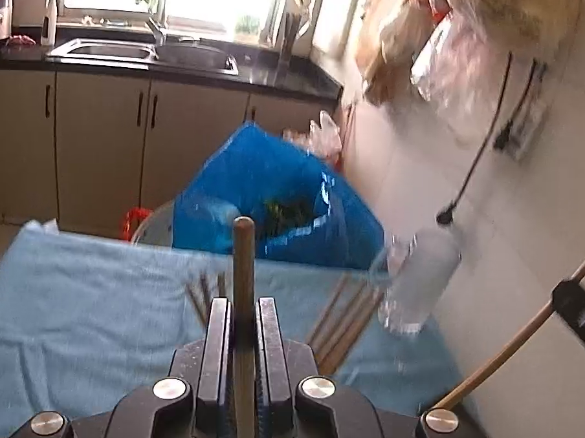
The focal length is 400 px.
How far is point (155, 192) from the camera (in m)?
1.61
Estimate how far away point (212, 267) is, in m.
0.62
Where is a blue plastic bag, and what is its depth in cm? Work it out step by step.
Location: (255, 167)
Edge pixels: (191, 182), (364, 204)
Span in pixels = √((364 − 191)² + (204 − 182)²) = 174 px
Actual span ≈ 38.6 cm
Depth = focal length × actual span / span in pixels = 400 × 38.6 / 174 = 88.7 cm
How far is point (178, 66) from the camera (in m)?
1.43
